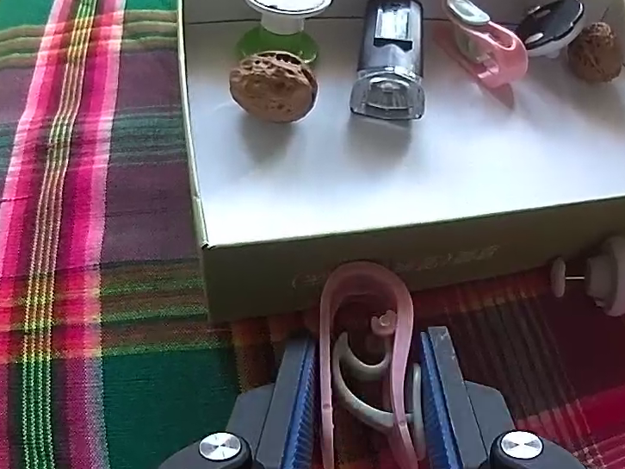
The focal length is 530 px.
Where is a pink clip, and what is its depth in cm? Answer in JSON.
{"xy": [402, 315], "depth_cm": 12.1}
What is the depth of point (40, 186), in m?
0.15
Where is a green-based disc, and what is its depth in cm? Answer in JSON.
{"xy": [283, 11], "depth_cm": 18.1}
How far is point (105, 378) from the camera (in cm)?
12.3
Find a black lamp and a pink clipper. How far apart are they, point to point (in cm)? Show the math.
Black lamp: at (387, 53), depth ≈ 19.3 cm
Pink clipper: at (485, 46), depth ≈ 21.8 cm
Offset across the image ≈ 4.5 cm
Depth offset = 21.8 - 19.3 = 2.5 cm
Distance = √(offset across the image² + depth offset²) = √(4.5² + 2.5²) = 5.1 cm
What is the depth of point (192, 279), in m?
0.15
